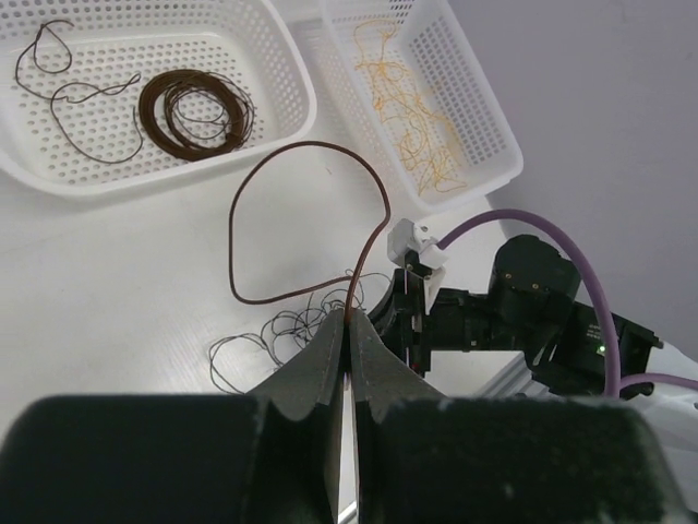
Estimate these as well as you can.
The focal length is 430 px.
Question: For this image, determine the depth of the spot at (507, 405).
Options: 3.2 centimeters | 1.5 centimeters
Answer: 3.2 centimeters

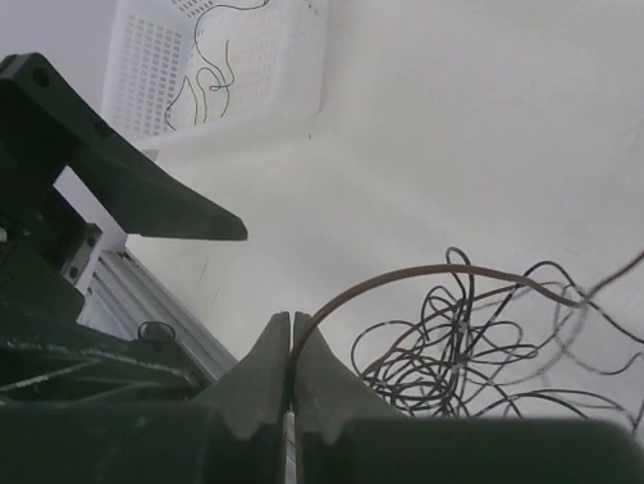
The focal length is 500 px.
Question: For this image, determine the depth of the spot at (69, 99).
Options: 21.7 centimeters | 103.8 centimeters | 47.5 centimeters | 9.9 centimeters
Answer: 21.7 centimeters

